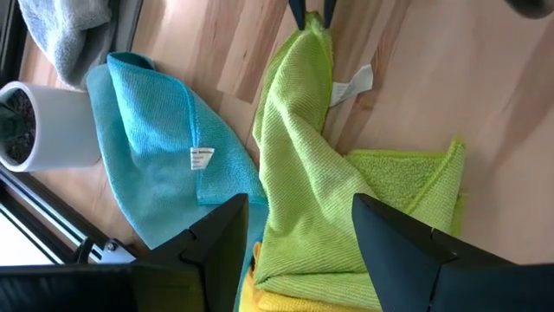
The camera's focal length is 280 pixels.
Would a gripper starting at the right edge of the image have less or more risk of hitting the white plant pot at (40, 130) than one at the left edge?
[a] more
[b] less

b

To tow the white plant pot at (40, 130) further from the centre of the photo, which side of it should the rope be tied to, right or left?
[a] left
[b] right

a

